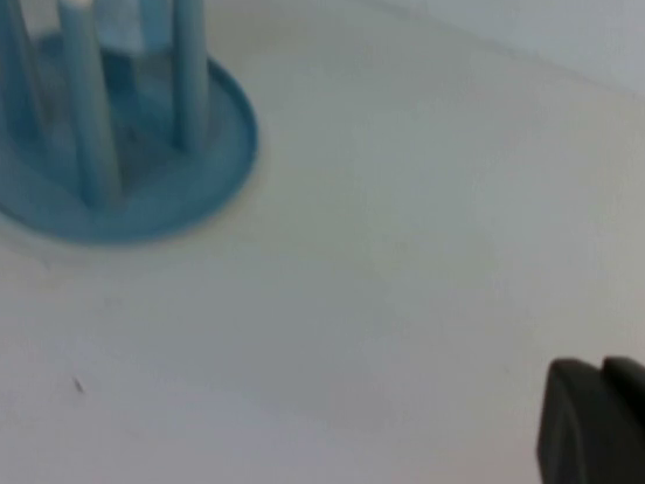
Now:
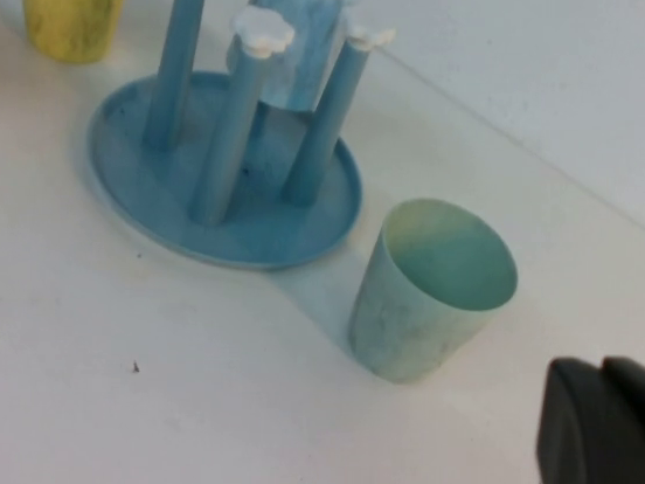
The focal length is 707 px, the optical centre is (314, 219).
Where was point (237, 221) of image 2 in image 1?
[142, 192]
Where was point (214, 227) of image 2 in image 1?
[118, 205]
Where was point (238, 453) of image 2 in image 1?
[197, 422]
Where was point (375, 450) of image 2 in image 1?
[334, 377]
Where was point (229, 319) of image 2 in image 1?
[157, 294]
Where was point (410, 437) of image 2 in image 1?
[366, 354]
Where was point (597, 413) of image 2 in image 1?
on the gripper
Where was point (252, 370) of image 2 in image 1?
[193, 336]
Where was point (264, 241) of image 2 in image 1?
[175, 204]
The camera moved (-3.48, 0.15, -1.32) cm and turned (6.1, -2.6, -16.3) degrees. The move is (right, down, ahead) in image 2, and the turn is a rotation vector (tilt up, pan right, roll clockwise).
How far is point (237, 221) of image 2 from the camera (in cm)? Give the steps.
Match in image 1: (142, 192)
Lens distortion: small
Corrected for the turn = (142, 192) rotated by (-6.1, 2.6, 16.3) degrees = (179, 224)
Disparity in x = 179 - 237 = -58 px
Pixels from centre = 179 - 314 = -135 px
Depth = (focal length * move right - pixels from centre * move ahead) / disparity = (707 * (-3.48) - (-135) * (-1.32)) / (-58) = (-2460.36 - 178.2) / (-58) = -2638.56 / (-58) = 45.5 cm
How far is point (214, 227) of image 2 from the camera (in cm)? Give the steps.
Match in image 1: (118, 205)
Lens distortion: small
Corrected for the turn = (118, 205) rotated by (-6.1, 2.6, 16.3) degrees = (153, 230)
Disparity in x = 153 - 214 = -61 px
Pixels from centre = 153 - 314 = -161 px
Depth = (focal length * move right - pixels from centre * move ahead) / disparity = (707 * (-3.48) - (-161) * (-1.32)) / (-61) = (-2460.36 - 212.52) / (-61) = -2672.88 / (-61) = 43.8 cm
